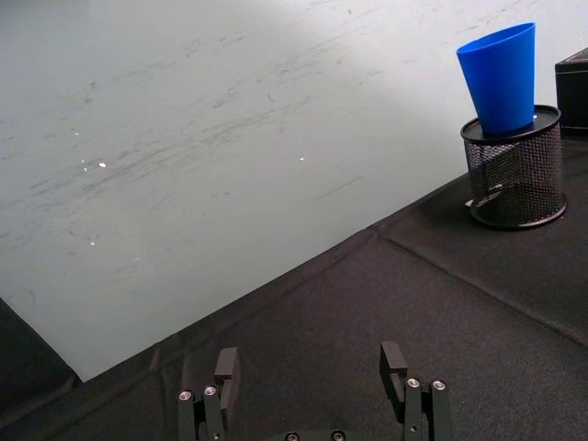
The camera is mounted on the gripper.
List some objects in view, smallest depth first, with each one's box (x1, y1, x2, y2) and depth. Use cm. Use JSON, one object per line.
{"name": "blue plastic cup", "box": [457, 23, 536, 134], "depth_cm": 30.8}
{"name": "black mesh pen holder", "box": [461, 106, 567, 229], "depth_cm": 33.8}

